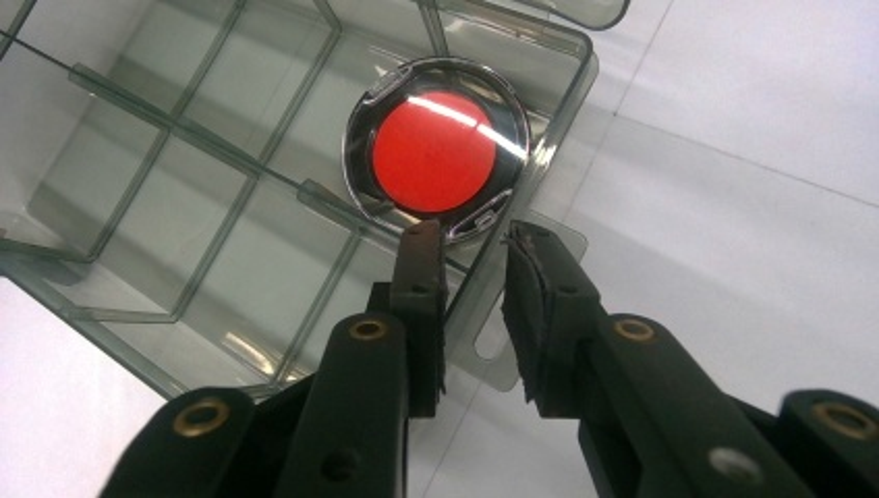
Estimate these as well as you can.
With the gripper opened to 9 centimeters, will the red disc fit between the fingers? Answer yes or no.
yes
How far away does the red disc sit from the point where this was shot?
14.3 centimeters
